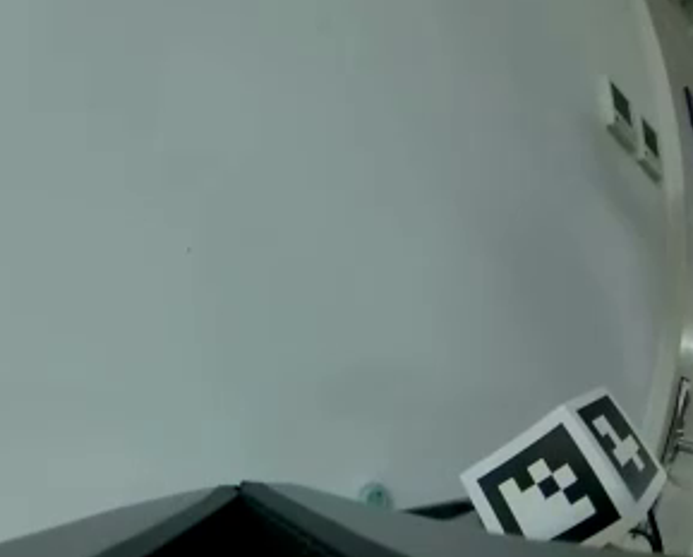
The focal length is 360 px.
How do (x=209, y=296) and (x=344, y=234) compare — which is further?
(x=344, y=234)

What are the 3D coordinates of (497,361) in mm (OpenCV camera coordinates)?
(140, 73, 332)

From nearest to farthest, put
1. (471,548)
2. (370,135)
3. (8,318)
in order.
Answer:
(471,548), (8,318), (370,135)

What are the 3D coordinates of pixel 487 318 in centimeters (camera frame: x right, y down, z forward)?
(12.6, 3.3, 32.5)

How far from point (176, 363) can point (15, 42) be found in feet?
0.785

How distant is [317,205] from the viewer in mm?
245

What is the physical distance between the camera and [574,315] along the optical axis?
1.318 feet

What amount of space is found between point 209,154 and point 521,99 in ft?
1.092

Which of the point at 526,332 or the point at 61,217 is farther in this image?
the point at 526,332

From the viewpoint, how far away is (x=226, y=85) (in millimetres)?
217

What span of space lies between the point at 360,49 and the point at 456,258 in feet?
0.600

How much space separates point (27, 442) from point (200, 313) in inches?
5.38

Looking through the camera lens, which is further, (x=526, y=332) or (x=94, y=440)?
(x=526, y=332)

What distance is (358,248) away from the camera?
260 mm

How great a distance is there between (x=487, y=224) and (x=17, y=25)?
39.3 cm

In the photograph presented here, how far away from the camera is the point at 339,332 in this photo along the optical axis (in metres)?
0.251

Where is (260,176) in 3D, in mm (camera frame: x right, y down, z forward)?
(-53, -67, 226)

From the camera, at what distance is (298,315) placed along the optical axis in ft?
0.775

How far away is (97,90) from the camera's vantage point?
0.575ft

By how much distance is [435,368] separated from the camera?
294mm

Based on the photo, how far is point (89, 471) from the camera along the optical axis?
0.539 ft

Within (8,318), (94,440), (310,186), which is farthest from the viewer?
(310,186)

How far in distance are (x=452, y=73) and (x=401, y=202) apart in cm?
14.6
